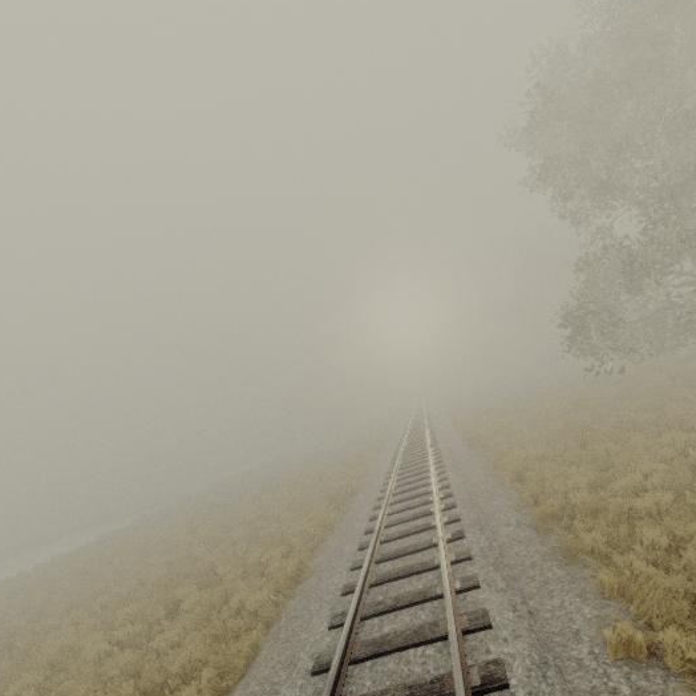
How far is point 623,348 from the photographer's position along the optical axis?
18.6 m

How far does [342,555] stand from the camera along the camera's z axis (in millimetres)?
10283

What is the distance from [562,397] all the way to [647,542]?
20108mm

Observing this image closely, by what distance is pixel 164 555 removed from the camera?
18.6 m

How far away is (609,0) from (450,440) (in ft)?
67.8

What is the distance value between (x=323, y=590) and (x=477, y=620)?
4165 millimetres

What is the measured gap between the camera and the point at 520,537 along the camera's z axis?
25.9ft

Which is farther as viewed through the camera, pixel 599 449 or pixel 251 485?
pixel 251 485

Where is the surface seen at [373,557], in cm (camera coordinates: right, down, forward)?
(58, 446, 883)

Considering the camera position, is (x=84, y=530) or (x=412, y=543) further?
(x=84, y=530)

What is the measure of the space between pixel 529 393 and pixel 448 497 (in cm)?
2405

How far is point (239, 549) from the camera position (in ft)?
52.1

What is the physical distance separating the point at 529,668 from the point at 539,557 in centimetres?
286

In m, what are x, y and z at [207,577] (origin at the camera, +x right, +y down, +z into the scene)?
(-4.16, 6.90, 12.68)

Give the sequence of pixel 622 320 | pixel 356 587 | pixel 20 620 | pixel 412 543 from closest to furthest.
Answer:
pixel 356 587 → pixel 412 543 → pixel 20 620 → pixel 622 320

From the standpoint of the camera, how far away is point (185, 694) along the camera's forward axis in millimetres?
6807

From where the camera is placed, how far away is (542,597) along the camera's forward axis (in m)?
5.74

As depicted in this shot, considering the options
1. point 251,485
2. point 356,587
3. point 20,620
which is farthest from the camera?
point 251,485

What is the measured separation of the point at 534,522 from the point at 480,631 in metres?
3.29

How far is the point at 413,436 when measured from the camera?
2871cm

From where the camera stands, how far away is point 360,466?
25359 mm

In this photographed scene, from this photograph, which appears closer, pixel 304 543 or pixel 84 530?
pixel 304 543

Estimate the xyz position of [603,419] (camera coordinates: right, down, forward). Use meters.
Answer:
(9.74, 2.72, 15.58)
